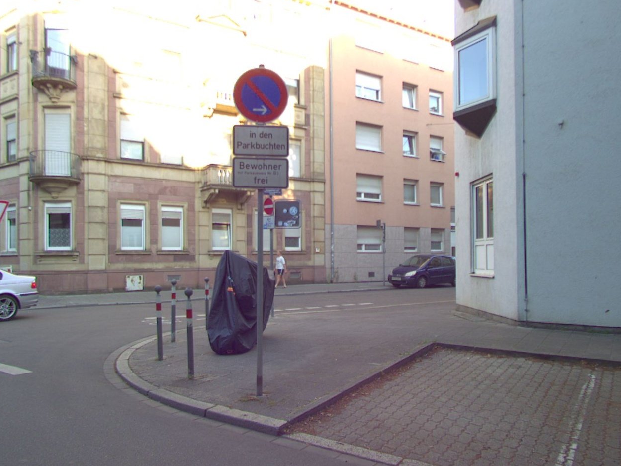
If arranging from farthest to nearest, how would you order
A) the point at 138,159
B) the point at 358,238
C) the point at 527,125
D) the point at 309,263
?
the point at 358,238, the point at 309,263, the point at 138,159, the point at 527,125

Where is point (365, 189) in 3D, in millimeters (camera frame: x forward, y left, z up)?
(27360, -2956, 2280)

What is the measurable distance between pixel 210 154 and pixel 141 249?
506cm

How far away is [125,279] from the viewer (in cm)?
1928

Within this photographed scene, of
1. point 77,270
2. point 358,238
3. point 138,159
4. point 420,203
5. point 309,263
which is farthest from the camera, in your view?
point 420,203

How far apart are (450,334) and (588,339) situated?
2.07m

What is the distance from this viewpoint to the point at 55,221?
72.2ft

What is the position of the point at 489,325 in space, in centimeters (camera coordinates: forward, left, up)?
(974, -345, -174)

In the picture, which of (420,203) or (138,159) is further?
(420,203)

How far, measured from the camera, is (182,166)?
21158 millimetres

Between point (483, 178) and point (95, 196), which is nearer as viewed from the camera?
point (483, 178)

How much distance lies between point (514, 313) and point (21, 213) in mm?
17740

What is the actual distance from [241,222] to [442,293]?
365 inches

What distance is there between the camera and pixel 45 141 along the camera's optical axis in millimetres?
18554

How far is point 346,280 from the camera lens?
2595 centimetres

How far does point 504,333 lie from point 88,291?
15.4 metres

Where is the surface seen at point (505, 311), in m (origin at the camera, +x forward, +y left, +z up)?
(10.01, -3.85, -1.52)

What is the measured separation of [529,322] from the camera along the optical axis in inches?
364

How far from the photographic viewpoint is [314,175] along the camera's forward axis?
5174 millimetres

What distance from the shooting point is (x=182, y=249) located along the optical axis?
21.0 meters

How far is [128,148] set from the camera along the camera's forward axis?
790 inches

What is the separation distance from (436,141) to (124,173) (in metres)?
19.1

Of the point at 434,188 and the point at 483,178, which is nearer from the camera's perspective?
the point at 483,178
